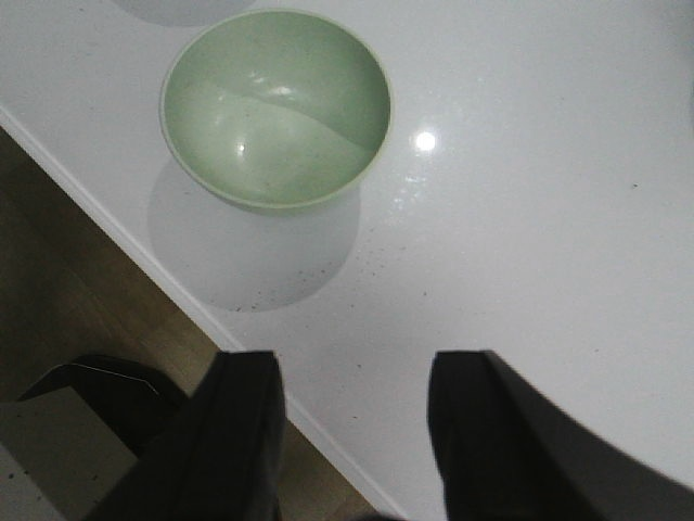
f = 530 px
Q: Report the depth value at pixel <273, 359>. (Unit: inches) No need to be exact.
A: approximately 4 inches
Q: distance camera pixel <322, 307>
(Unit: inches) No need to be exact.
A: approximately 13 inches
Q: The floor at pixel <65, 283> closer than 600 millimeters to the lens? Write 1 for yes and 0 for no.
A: 0
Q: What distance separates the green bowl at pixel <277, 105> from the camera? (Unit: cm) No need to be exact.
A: approximately 35 centimeters
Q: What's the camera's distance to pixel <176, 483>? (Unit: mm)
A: approximately 73 millimeters
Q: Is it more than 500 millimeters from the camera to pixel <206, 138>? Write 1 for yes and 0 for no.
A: 0
